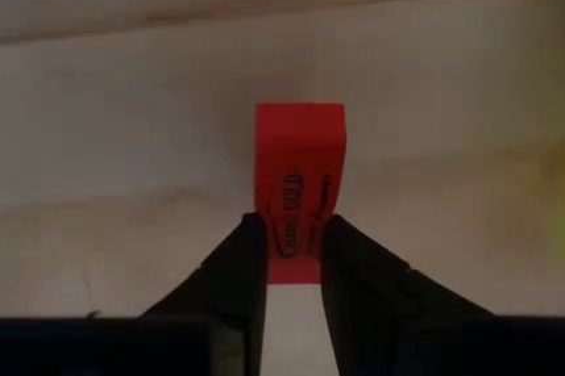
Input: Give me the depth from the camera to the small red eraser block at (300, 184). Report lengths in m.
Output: Around 0.092 metres.
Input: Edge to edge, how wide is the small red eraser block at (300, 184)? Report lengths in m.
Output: Looks like 0.018 metres.
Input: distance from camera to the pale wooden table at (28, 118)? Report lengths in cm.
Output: Roughly 10.4 centimetres.
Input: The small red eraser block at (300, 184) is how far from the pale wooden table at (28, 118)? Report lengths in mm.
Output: It's about 69 millimetres.
